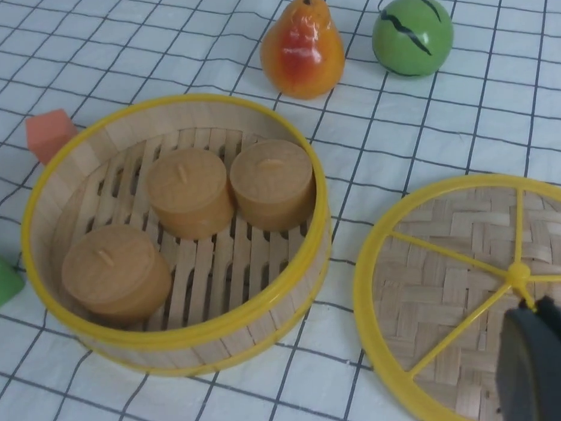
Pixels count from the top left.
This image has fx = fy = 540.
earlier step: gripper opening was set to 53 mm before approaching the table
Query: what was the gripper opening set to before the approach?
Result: 53 mm
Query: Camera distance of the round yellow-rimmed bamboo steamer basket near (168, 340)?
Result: 13.8in
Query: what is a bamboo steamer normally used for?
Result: it's used for cooking food like dumplings and buns with steam.
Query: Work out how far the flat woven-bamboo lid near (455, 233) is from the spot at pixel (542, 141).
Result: 5.9in
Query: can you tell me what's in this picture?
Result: a yellow-rimmed bamboo steamer with three small brown round pieces inside sits on a white checked cloth, next to a woven lid, a pear-shaped orange and yellow piece, a striped green ball and a small reddish block.
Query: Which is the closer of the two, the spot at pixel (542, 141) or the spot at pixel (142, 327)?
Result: the spot at pixel (142, 327)
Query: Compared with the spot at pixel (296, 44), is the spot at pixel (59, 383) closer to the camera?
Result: yes
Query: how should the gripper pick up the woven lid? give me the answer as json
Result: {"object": "woven lid", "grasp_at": "yellow knob in the middle", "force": "gentle", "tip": "lift straight up and keep it level"}
